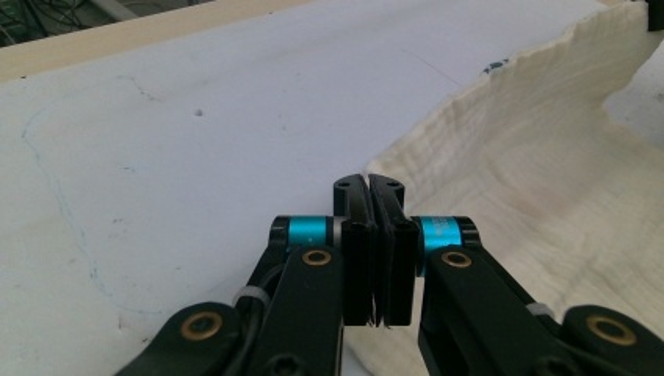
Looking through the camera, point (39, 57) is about two hundred fifty-four millimetres away.
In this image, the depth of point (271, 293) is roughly seventy-three millimetres.
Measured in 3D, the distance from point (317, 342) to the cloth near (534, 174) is two hundred thirty-five millimetres.
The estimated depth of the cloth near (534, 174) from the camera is two hundred thirty-five millimetres.
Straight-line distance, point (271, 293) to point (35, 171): one hundred ninety-six millimetres.
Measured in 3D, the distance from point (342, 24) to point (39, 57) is two hundred forty-eight millimetres.
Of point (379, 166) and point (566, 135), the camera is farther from point (566, 135).
